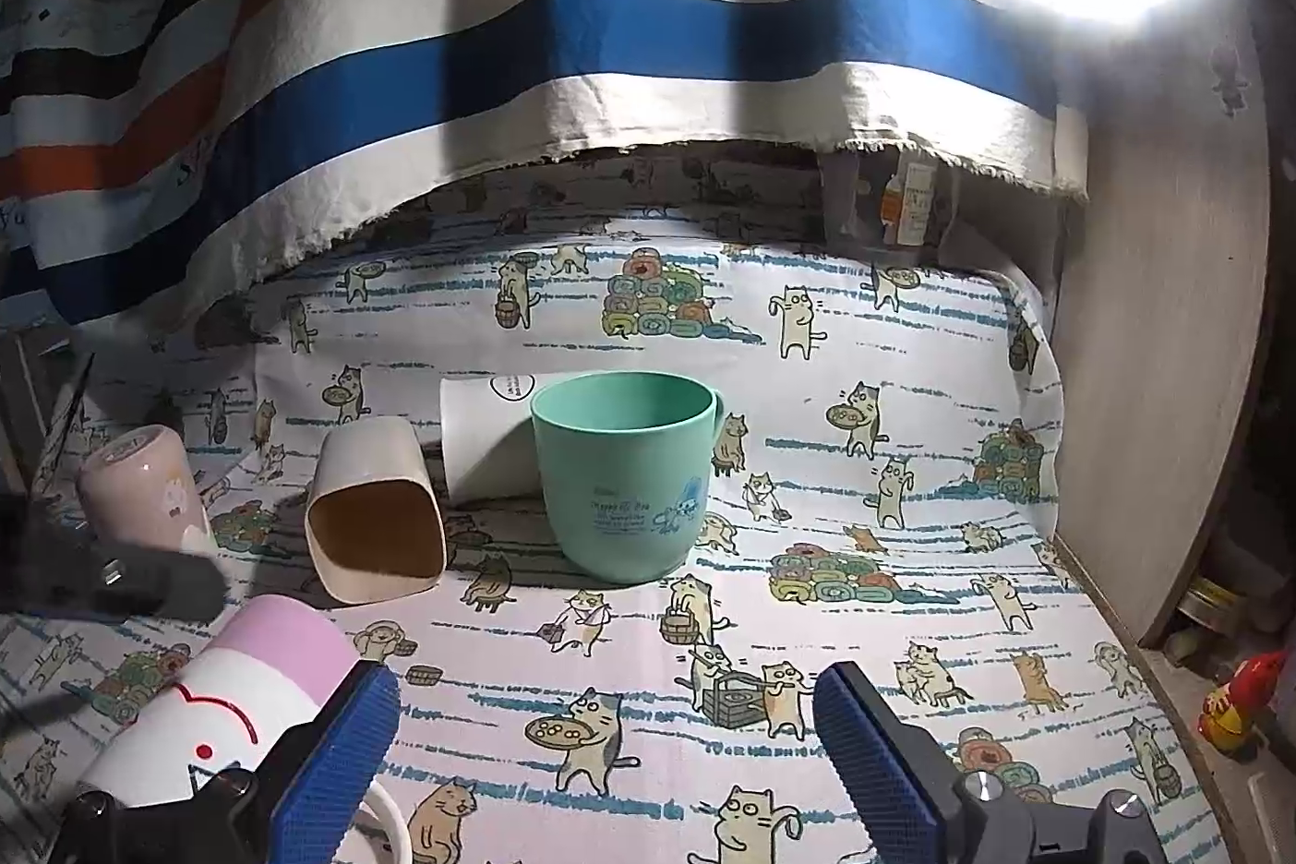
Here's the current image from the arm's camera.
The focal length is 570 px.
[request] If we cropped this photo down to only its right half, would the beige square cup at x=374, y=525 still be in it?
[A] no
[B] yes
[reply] A
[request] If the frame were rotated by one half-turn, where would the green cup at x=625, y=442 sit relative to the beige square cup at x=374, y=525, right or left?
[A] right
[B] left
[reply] B
